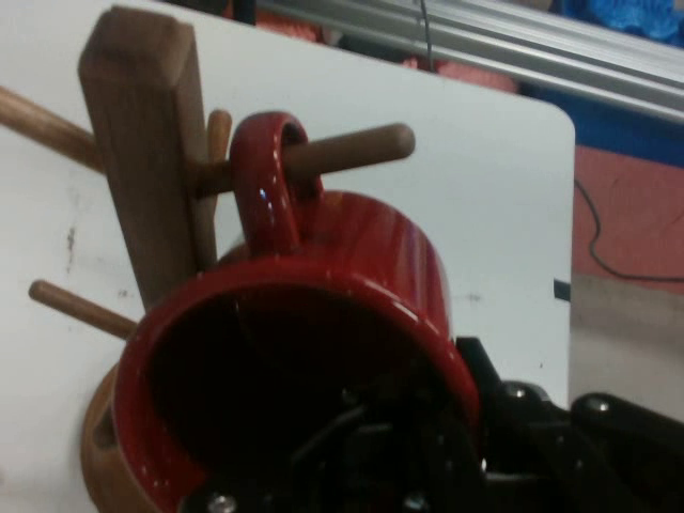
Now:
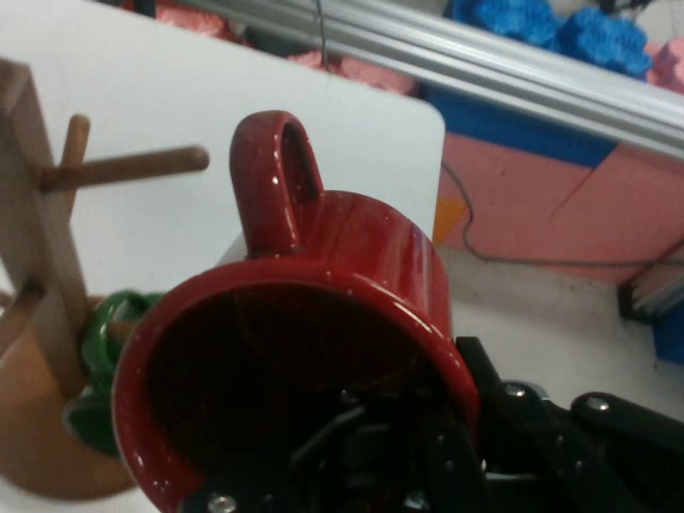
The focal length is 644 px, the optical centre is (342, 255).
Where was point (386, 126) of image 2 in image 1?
[508, 129]
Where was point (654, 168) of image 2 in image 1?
out of view
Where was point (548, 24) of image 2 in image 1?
[670, 17]
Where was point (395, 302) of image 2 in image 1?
moved
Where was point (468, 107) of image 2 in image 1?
[581, 111]
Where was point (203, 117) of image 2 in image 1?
[311, 125]
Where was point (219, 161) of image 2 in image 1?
hidden
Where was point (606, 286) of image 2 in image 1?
out of view
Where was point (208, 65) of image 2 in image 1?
[315, 71]
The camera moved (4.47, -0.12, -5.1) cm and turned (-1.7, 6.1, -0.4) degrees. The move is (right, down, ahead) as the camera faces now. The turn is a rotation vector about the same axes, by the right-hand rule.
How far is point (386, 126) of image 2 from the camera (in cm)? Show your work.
Same point in image 1: (508, 129)
Lens distortion: small
Corrected for the turn = (508, 129) rotated by (1.7, -6.1, 0.4) degrees = (438, 113)
Shift in x = 438 - 386 = 52 px
Pixels from centre = 438 - 342 = 96 px
Depth = (focal length * move right - pixels from centre * move ahead) / shift = (644 * 4.47 - 96 * (-5.1)) / 52 = (2878.68 - (-489.6)) / 52 = 3368.28 / 52 = 64.8 cm
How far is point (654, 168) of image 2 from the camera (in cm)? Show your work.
Same point in image 1: out of view, so can't triangulate
Estimated depth: about 104.2 cm
